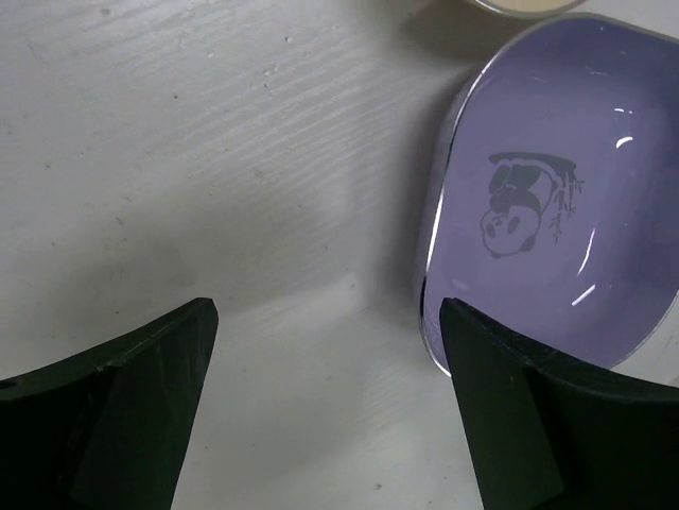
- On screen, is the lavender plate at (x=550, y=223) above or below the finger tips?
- Above.
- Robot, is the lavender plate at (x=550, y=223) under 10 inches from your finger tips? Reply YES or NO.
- YES.
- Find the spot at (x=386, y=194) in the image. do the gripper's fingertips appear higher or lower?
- Lower.
